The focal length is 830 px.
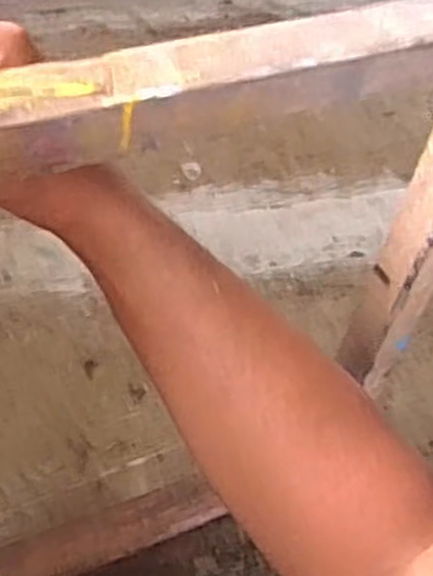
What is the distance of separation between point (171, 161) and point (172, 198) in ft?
0.192

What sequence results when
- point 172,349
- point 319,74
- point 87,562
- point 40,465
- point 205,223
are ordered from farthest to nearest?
1. point 205,223
2. point 40,465
3. point 87,562
4. point 172,349
5. point 319,74

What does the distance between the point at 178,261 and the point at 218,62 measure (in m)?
0.098

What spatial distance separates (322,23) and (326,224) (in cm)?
56.7

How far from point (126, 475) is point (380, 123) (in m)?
0.540

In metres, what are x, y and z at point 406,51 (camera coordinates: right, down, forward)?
(0.088, -0.110, 0.391)

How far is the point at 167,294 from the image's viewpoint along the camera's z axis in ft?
1.332

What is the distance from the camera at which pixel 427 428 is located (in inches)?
32.61

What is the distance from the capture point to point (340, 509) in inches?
15.35

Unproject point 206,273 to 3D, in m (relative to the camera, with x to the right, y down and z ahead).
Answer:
(-0.005, -0.007, 0.411)

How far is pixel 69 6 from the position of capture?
42.49 inches

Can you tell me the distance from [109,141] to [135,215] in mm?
63

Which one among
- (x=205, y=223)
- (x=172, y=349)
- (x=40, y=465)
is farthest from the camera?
(x=205, y=223)

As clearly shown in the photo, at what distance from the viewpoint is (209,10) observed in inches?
43.37

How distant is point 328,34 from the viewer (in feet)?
1.274

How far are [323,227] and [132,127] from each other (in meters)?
0.622

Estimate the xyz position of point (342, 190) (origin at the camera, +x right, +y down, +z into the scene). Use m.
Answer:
(0.145, -0.112, 0.966)

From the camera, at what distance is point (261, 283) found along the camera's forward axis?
89.8cm

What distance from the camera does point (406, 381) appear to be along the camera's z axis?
0.846 m

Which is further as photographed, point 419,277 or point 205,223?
point 205,223

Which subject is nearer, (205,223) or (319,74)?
(319,74)

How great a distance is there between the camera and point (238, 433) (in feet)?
1.326
